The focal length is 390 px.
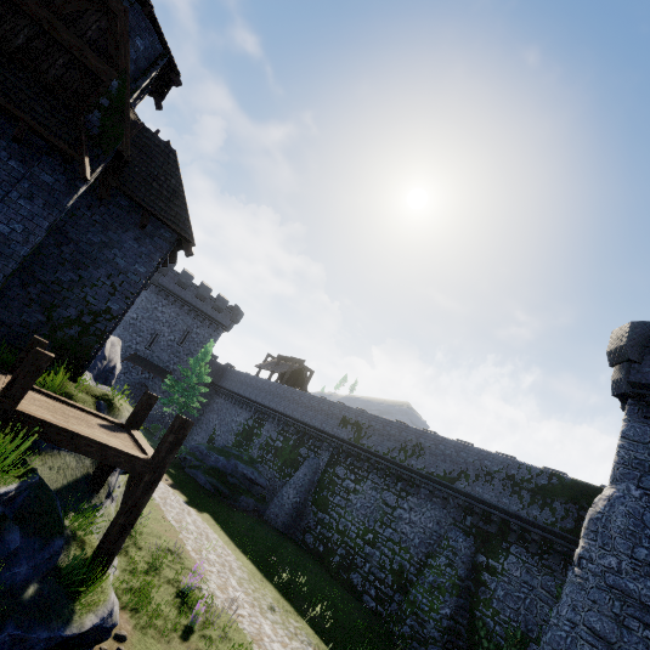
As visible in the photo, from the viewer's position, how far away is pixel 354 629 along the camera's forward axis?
17.1 m

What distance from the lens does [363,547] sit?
80.3 ft

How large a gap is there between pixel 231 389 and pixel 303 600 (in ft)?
105

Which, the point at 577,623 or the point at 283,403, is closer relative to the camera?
the point at 577,623

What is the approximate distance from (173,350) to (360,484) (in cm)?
2803

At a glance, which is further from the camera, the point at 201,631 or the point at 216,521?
the point at 216,521

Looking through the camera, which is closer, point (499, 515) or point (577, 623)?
point (577, 623)

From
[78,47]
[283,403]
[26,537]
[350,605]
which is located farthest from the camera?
[283,403]

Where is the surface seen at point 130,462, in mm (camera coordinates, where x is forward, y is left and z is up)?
(7878, 3909, -2759)

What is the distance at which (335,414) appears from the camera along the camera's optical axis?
32.0 metres

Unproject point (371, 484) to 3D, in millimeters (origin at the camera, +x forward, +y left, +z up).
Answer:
(26629, -3131, -10830)

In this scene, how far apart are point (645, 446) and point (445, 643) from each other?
41.3 feet

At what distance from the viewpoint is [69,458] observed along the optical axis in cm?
987

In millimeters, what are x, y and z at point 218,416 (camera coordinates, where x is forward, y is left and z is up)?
(46748, 12806, -10900)

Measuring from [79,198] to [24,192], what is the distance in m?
3.39

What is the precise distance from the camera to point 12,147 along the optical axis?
28.2ft

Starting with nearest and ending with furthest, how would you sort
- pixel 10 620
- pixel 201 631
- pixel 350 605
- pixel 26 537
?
pixel 10 620
pixel 26 537
pixel 201 631
pixel 350 605

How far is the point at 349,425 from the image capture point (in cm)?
3027

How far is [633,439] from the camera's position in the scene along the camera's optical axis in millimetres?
15457

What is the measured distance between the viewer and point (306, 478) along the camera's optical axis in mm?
30197

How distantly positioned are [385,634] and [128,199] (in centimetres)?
2181

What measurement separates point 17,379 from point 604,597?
17958mm

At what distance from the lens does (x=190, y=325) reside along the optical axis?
46138 millimetres
